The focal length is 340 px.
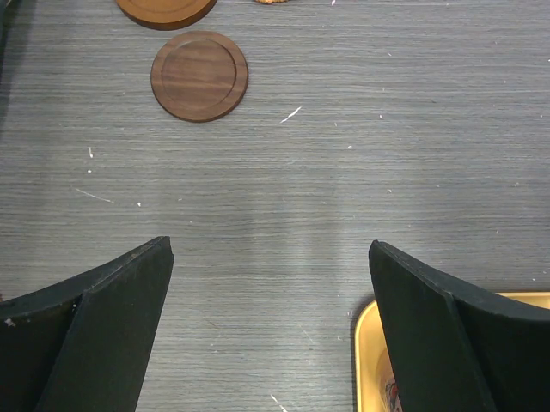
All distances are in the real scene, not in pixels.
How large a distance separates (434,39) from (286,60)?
14.6 centimetres

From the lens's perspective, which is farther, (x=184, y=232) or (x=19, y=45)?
(x=19, y=45)

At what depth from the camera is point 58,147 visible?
0.306 m

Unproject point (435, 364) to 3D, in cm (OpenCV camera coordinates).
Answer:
(4.3, 4.2, 8.9)

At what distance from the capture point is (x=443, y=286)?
0.091 meters

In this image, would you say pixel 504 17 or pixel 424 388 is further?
pixel 504 17

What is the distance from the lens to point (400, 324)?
11.3cm

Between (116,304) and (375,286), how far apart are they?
0.098 metres

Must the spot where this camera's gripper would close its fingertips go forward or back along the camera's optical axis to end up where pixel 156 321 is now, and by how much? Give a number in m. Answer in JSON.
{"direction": "back", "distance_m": 0.020}

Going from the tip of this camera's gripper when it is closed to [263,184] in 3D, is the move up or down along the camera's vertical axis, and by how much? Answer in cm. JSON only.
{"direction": "up", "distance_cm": 3.7}

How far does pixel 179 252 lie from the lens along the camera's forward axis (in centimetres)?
29.5

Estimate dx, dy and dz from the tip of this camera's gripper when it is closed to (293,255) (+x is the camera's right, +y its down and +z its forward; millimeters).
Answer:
(18, 25, 146)

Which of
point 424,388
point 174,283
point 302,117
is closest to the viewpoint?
point 424,388

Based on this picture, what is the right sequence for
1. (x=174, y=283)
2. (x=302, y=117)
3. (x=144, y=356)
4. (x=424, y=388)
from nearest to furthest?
1. (x=424, y=388)
2. (x=144, y=356)
3. (x=174, y=283)
4. (x=302, y=117)

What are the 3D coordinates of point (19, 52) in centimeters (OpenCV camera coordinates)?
(-24.4, -14.7, 31.7)

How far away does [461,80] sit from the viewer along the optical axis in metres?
0.319

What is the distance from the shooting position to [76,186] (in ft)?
0.988

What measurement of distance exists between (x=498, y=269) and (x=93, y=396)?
324 mm

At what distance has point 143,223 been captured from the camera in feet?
0.977

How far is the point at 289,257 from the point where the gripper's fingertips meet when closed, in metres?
0.149

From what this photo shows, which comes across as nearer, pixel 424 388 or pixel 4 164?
pixel 424 388

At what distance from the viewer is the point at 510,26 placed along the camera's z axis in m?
0.327

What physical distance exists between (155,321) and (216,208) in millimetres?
178

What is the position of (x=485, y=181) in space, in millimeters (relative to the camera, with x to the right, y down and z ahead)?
(194, -24, 307)

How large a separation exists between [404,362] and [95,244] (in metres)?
0.274

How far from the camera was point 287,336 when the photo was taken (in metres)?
0.287

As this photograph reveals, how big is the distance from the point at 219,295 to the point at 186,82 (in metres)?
0.196
